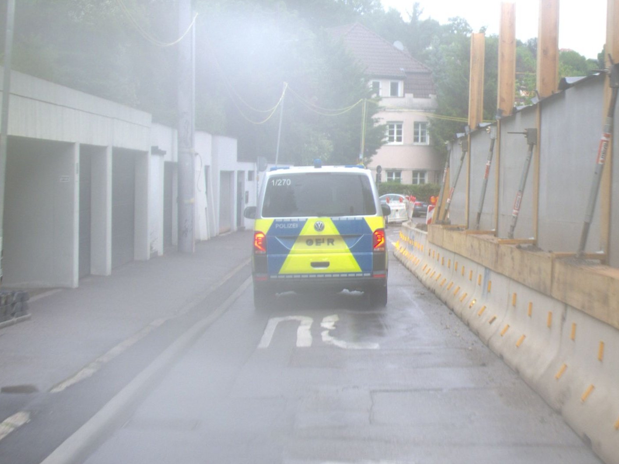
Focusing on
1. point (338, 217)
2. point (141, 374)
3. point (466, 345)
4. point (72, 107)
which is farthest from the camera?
point (72, 107)

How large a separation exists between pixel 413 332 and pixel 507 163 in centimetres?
500

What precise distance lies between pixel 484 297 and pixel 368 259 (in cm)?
222

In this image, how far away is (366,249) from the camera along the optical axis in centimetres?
2166

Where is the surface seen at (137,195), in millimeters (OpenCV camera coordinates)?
(-3479, -726, 30375)

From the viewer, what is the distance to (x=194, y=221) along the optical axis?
37724mm

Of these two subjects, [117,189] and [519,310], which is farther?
[117,189]

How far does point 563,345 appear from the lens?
11.7 meters

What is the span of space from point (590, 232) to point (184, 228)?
1111 inches

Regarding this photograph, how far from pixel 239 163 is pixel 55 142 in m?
31.4

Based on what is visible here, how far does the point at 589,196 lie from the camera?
13.5 meters

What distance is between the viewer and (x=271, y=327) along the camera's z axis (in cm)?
1671

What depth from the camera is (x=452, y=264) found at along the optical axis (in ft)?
79.9

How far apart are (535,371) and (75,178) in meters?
11.9

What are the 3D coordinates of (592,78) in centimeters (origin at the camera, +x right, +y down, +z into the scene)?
(257, -139, 1353)

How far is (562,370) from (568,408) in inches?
33.2

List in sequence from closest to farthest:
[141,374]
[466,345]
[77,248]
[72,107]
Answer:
[141,374] → [466,345] → [72,107] → [77,248]

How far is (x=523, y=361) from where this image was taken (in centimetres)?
1294

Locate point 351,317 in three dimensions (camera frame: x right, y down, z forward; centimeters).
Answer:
(49, 99, 1748)

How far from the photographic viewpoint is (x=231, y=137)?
51733mm

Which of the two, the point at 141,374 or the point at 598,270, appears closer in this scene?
the point at 598,270

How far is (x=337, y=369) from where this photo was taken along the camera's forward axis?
12.7 m

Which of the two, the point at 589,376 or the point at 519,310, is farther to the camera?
the point at 519,310
